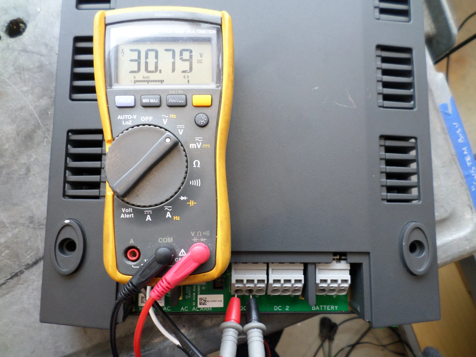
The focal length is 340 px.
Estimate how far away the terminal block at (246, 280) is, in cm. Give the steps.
Endpoints: (231, 278), (266, 278)
Actual span: about 2.6 cm
Span in pixels = 266 - 231 = 35 px
Depth = focal length * actual span / span in pixels = 340 * 2.6 / 35 = 25.3 cm
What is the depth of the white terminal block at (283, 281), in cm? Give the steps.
Endpoints: (268, 279), (304, 279)
Actual span: about 2.6 cm
Span in pixels = 304 - 268 = 36 px
Depth = focal length * actual span / span in pixels = 340 * 2.6 / 36 = 24.6 cm
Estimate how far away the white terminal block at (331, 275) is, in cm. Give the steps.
Endpoints: (315, 277), (350, 277)
Actual span: about 2.6 cm
Span in pixels = 350 - 315 = 35 px
Depth = focal length * actual span / span in pixels = 340 * 2.6 / 35 = 25.3 cm
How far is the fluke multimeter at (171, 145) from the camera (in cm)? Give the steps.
Endpoints: (183, 6), (183, 285)
Actual span: about 17.6 cm
Span in pixels = 285 - 6 = 279 px
Depth = focal length * actual span / span in pixels = 340 * 17.6 / 279 = 21.4 cm
